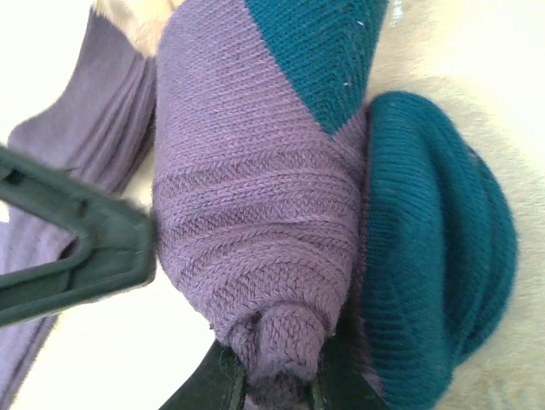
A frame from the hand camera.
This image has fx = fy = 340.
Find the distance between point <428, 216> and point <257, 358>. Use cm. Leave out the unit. 5.2
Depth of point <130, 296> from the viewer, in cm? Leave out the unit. 15.7
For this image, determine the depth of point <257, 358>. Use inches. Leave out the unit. 2.6
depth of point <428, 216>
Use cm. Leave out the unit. 8.4
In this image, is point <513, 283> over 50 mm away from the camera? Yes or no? yes
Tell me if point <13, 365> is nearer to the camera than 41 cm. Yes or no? yes
